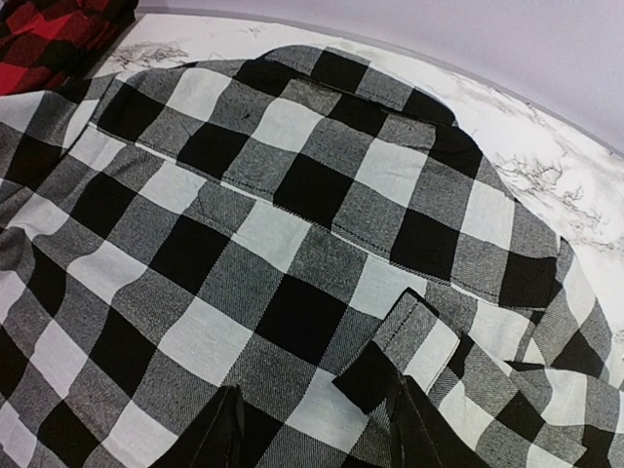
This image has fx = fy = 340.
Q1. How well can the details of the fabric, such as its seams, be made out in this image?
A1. The fabric is reasonably clear, and its stitched seams can be made out.

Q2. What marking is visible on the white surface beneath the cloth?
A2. Grey, marble-like veining

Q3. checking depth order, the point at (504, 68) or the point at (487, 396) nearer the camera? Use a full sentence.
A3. Of the point at (504, 68) and the point at (487, 396), the lower depth value goes to the point at (487, 396).

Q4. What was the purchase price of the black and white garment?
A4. The photo cannot show that.

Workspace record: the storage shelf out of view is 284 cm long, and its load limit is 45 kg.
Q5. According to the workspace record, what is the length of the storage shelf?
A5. 284 cm

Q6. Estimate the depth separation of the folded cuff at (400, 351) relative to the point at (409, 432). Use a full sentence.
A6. Relative to the camera, the folded cuff at (400, 351) is deeper than the point at (409, 432) by 10 cm.

